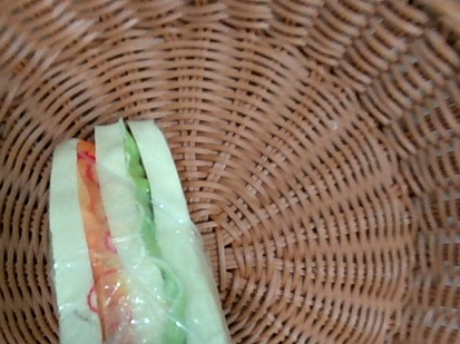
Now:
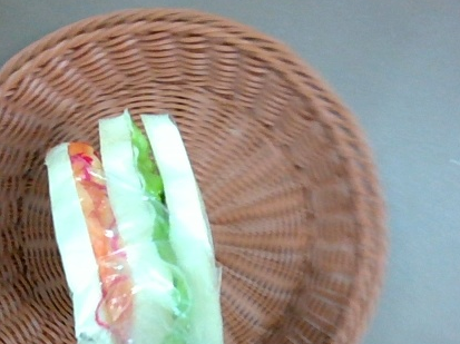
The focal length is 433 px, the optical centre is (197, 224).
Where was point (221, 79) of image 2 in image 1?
[335, 37]
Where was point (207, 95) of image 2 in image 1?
[302, 60]
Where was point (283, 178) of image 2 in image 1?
[388, 207]
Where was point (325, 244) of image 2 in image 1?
[440, 318]
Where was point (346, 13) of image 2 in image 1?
out of view
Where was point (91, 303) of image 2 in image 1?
moved
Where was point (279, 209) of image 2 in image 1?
[373, 252]
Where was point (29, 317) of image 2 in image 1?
out of view
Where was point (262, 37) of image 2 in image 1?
out of view
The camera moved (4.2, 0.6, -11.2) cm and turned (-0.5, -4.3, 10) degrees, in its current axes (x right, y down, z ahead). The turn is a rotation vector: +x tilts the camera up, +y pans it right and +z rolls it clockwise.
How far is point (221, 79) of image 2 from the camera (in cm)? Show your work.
In image 1: (335, 37)
Lens distortion: small
Without the rotation = (335, 37) rotated by (0.5, 4.3, -10) degrees = (336, 3)
Parallax in x = 336 − 221 = 115 px
Pixels from centre = 336 − 197 = 139 px
Depth = (focal length × move right − pixels from centre × move ahead) / parallax = (433 × 4.2 − 139 × (-11.2)) / 115 = (1818.6 − (-1556.8)) / 115 = 3375.4 / 115 = 29.4 cm
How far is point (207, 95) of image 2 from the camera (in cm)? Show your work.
In image 1: (302, 60)
Lens distortion: small
Without the rotation = (302, 60) rotated by (0.5, 4.3, -10) degrees = (306, 34)
Parallax in x = 306 − 207 = 99 px
Pixels from centre = 306 − 197 = 109 px
Depth = (focal length × move right − pixels from centre × move ahead) / parallax = (433 × 4.2 − 109 × (-11.2)) / 99 = (1818.6 − (-1220.8)) / 99 = 3039.4 / 99 = 30.7 cm
